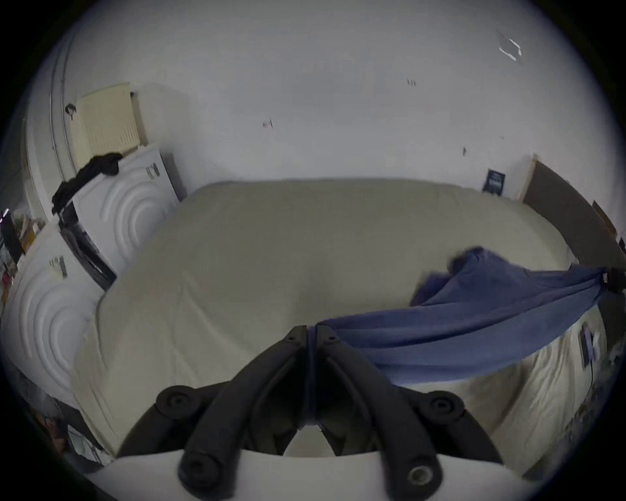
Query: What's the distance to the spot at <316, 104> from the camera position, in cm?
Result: The depth is 62.7 cm.
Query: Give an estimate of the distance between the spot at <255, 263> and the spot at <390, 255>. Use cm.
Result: That's roughly 30.5 cm.
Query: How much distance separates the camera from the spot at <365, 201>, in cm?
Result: 59.3 cm.
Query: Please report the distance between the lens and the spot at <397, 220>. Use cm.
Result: About 49.5 cm.
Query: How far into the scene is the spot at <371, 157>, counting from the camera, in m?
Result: Its depth is about 0.765 m.
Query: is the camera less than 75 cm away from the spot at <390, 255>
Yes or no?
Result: yes
